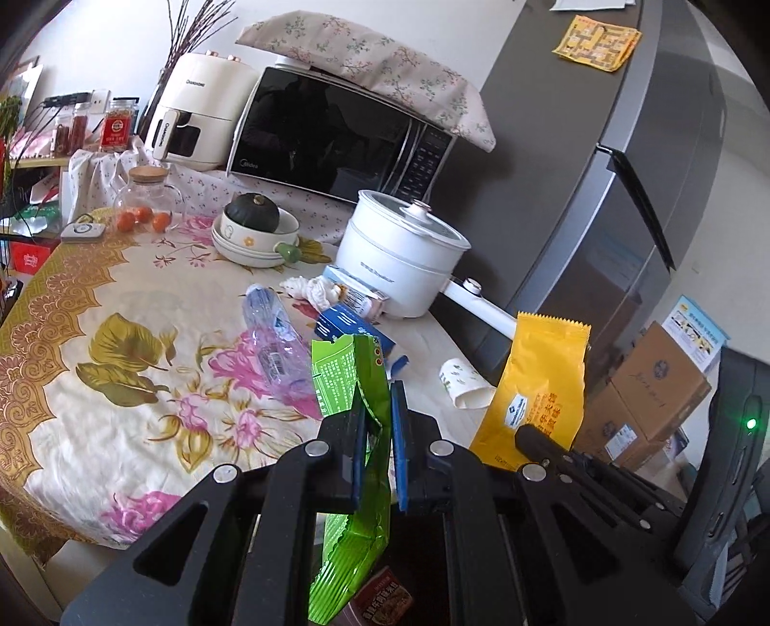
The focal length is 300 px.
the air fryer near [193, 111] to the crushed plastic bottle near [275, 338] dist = 0.587m
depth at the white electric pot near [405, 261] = 0.479m
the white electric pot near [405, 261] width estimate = 0.215m
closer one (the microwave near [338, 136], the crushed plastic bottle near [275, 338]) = the crushed plastic bottle
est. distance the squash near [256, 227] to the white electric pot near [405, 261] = 0.261m
